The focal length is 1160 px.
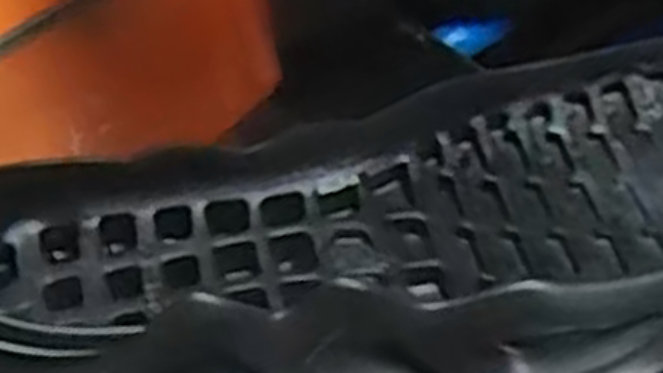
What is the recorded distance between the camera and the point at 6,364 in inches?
13.13

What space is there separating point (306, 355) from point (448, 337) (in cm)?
4.3

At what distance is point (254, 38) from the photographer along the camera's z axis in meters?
0.622

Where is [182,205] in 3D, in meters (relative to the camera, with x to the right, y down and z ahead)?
(-0.051, 0.006, 0.399)

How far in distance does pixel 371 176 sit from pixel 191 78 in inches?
8.30

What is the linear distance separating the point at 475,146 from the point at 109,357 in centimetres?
15.7

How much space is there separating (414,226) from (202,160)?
76 millimetres

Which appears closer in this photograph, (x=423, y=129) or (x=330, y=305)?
(x=330, y=305)

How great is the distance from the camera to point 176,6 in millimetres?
580

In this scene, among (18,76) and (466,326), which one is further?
(18,76)

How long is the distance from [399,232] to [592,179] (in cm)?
7.0

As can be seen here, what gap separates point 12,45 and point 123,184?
0.169 m

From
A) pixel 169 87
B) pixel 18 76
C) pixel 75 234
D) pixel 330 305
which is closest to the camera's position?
pixel 330 305

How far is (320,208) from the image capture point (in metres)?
0.402

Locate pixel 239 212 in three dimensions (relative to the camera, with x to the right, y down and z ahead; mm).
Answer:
(-32, 9, 400)

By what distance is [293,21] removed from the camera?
24.87 inches

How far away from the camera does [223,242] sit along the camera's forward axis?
39.3cm

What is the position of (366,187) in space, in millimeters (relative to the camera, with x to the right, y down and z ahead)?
(12, 0, 410)

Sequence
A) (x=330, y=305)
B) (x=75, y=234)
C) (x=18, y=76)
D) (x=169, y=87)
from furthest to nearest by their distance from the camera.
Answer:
(x=169, y=87)
(x=18, y=76)
(x=75, y=234)
(x=330, y=305)

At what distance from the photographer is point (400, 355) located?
35.5 centimetres

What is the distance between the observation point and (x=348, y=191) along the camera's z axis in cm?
40.7

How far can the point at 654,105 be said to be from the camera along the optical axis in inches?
16.73

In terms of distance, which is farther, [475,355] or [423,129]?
[423,129]
